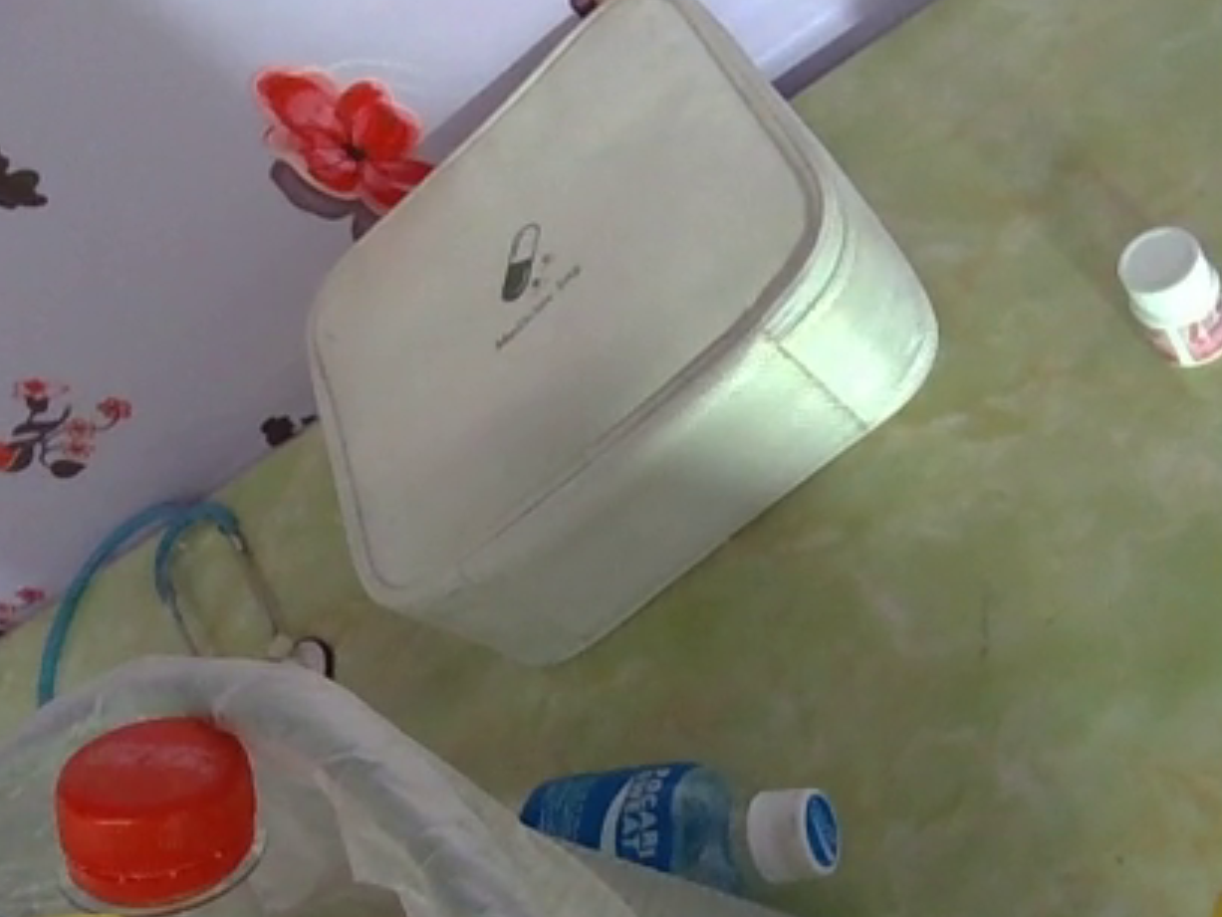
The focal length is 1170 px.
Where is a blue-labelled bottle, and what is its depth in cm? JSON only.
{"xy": [685, 822], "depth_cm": 39.6}
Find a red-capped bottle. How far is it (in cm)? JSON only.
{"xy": [162, 816], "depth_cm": 18.0}
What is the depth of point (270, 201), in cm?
62.2
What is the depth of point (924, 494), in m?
0.456
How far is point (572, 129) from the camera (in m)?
0.526
